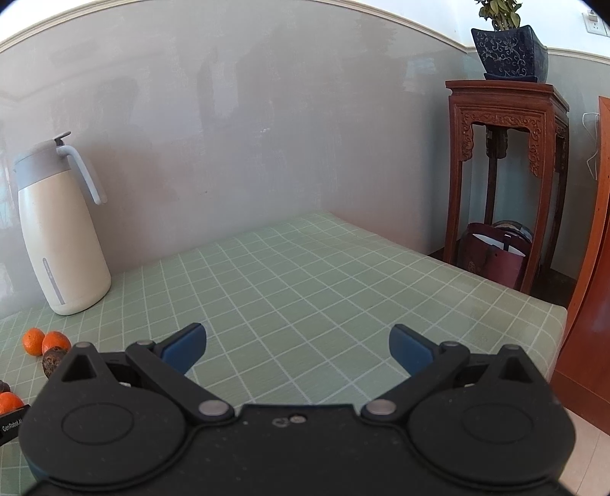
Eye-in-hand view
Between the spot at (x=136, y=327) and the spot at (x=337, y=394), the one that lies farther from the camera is the spot at (x=136, y=327).
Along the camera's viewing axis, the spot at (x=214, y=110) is 475 millimeters out.
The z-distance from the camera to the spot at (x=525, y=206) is 773 millimeters.
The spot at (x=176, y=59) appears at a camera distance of 400 millimeters.
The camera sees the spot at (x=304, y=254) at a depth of 451 millimeters.
